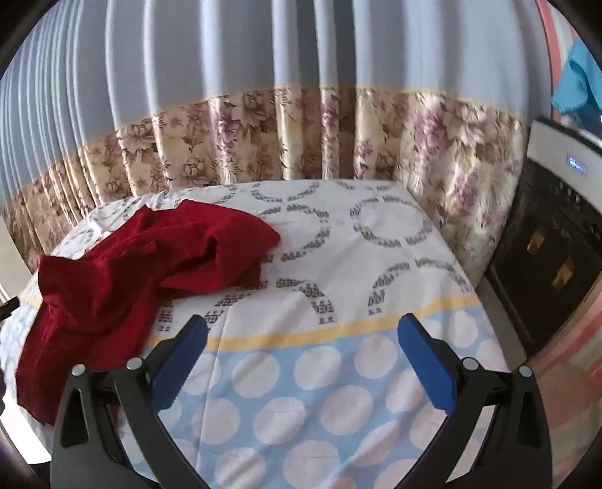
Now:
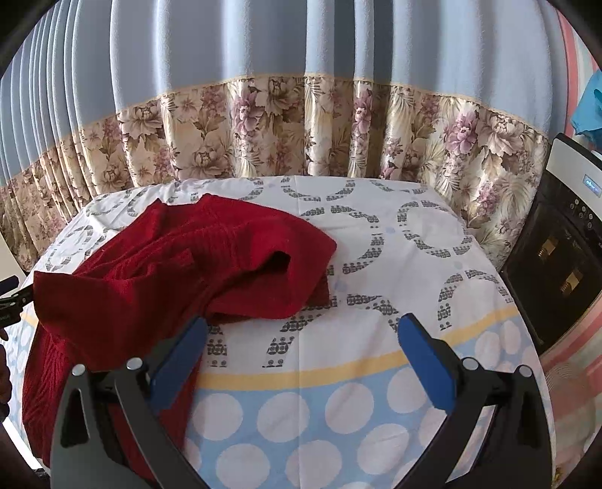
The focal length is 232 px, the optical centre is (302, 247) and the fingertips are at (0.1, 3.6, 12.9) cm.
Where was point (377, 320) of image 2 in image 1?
[298, 300]
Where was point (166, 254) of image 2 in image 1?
[137, 244]
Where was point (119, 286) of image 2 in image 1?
[99, 267]
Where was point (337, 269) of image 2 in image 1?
[275, 258]
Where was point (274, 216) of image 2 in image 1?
[231, 214]
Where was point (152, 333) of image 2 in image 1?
[119, 302]
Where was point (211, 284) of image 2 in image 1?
[166, 267]
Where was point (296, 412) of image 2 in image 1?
[210, 371]
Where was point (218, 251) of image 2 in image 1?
[176, 242]
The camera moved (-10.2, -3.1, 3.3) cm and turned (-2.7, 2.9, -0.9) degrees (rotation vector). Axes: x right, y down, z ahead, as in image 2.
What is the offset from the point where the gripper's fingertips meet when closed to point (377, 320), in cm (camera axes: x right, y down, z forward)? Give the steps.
Same point in image 1: (298, 300)
Lens distortion: too large to triangulate
Depth by eye: about 24.4 cm
Right of the camera: about 8.6 cm
Down from the camera: about 8.3 cm
Offset = (right, down, depth) - fingertips = (8.6, 8.3, 24.4) - (0.1, 3.6, 12.9) = (8.5, 4.7, 11.5) cm
Between the fingers? no
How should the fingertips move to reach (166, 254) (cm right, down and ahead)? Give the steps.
Same point in image 1: (137, 244)
Lens distortion: too large to triangulate
Depth by eye: about 24.3 cm
Right of the camera: about -16.2 cm
Down from the camera: about 0.8 cm
Offset = (right, down, depth) - fingertips = (-16.2, 0.8, 24.3) - (0.1, 3.6, 12.9) = (-16.3, -2.8, 11.4) cm
Between the fingers? no
